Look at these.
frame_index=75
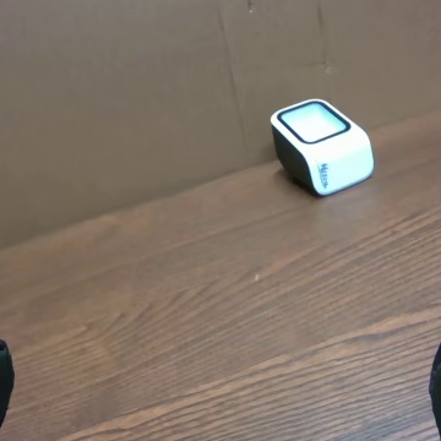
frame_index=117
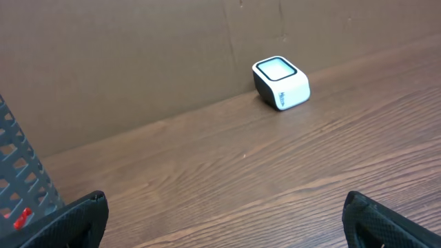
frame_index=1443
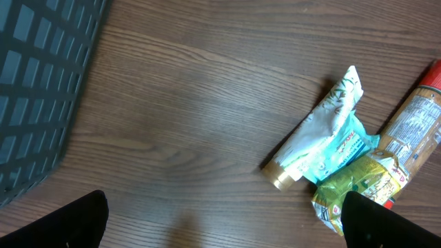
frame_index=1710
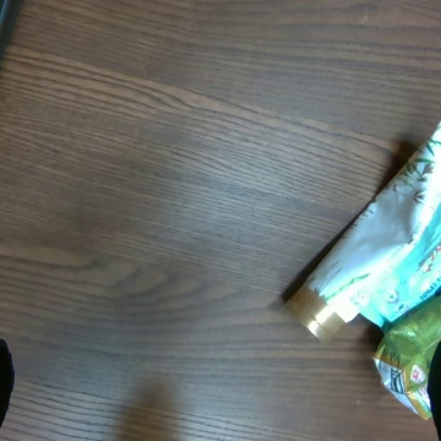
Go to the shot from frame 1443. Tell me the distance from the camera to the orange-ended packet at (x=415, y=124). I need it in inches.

I'd estimate 13.8 inches.

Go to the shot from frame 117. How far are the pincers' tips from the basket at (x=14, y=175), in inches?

Close to 10.3 inches.

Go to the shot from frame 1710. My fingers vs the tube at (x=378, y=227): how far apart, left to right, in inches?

Something like 5.6 inches to the right.

